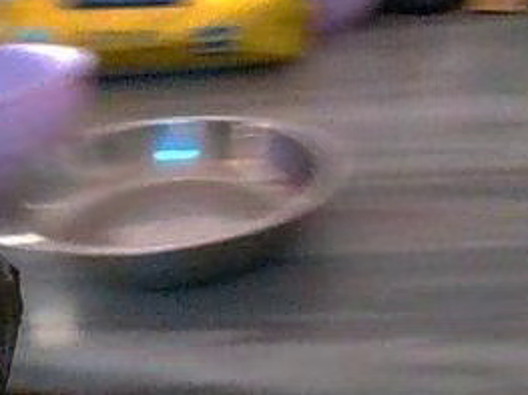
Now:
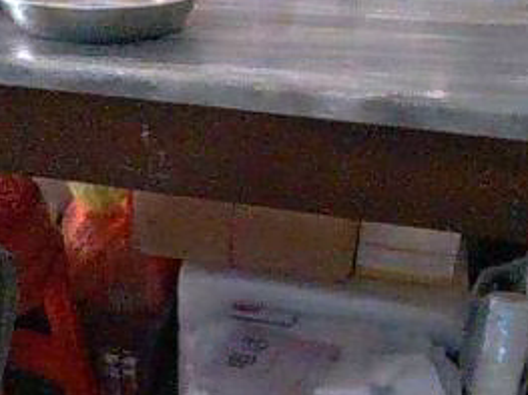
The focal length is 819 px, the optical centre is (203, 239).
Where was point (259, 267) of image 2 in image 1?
out of view
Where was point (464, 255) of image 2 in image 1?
out of view
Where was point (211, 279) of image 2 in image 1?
out of view
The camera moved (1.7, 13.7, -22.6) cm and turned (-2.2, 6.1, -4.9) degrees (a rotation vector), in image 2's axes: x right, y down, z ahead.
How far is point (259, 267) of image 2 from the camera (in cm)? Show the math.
In image 1: out of view, so can't triangulate
Depth by eye ≈ 110.3 cm
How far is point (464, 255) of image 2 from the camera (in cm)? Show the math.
In image 1: out of view, so can't triangulate
Depth by eye ≈ 109.0 cm
